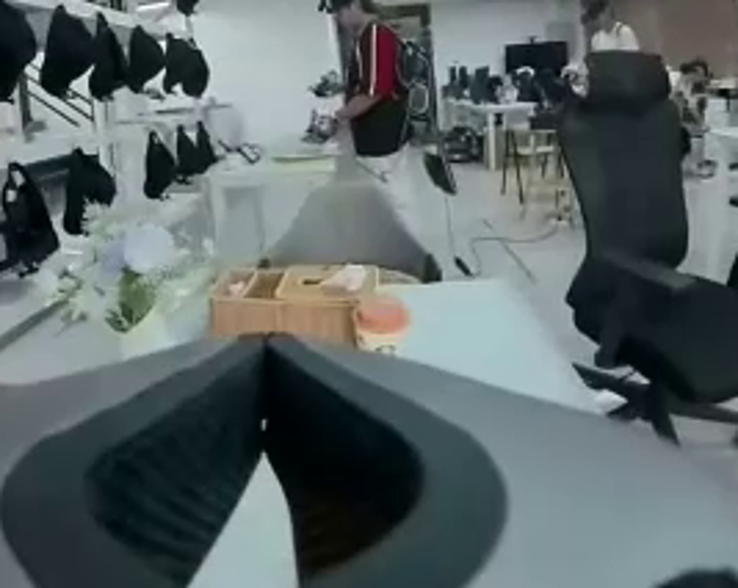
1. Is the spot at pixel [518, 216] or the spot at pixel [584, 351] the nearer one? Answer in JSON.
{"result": "spot at pixel [584, 351]"}
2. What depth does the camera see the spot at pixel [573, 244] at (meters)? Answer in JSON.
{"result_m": 2.83}
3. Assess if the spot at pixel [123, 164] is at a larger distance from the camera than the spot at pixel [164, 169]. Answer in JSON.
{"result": true}
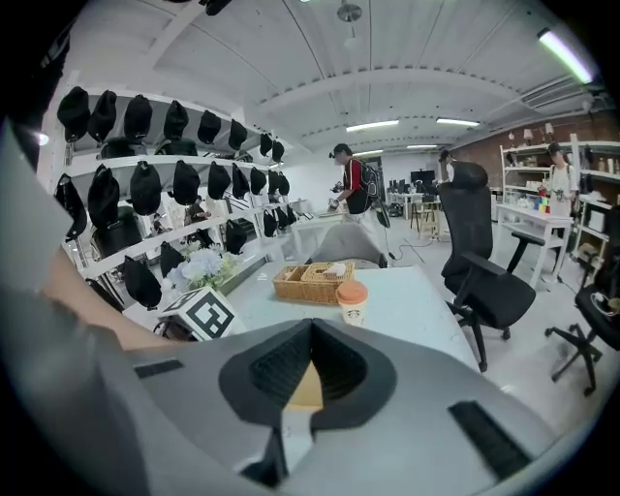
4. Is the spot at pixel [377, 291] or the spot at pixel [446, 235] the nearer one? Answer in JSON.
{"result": "spot at pixel [377, 291]"}
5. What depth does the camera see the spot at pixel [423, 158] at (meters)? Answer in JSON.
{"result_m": 4.39}
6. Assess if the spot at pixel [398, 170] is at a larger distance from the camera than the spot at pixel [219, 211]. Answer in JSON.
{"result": true}
